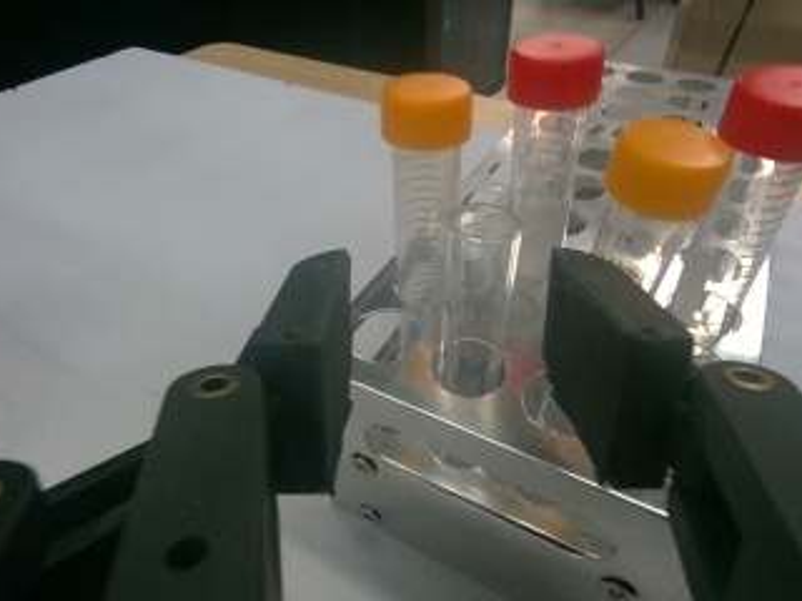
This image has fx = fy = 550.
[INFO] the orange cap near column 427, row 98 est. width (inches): 0.8
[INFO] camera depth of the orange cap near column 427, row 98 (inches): 4.6
